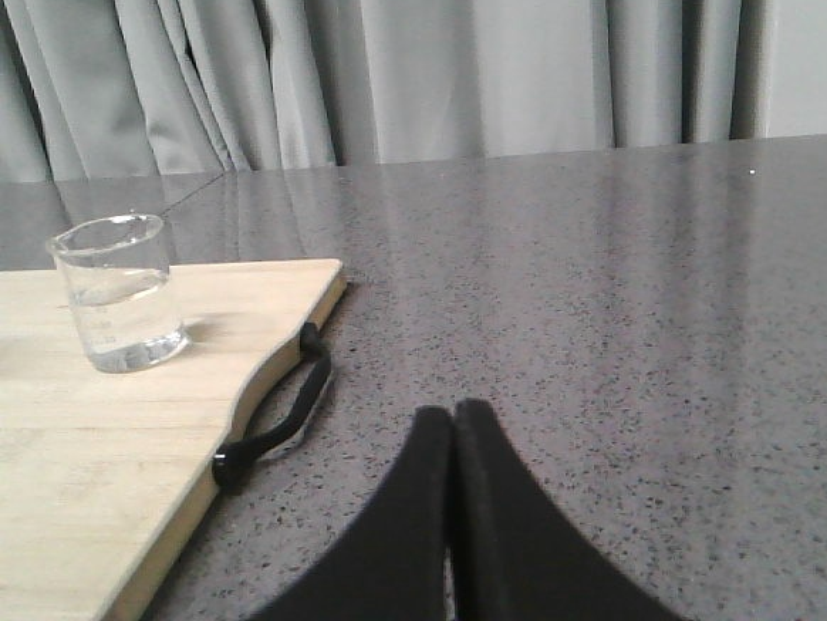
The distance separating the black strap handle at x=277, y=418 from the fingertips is 202 millimetres.
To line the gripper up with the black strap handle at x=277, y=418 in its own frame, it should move 77 millimetres to the left and 96 millimetres down.
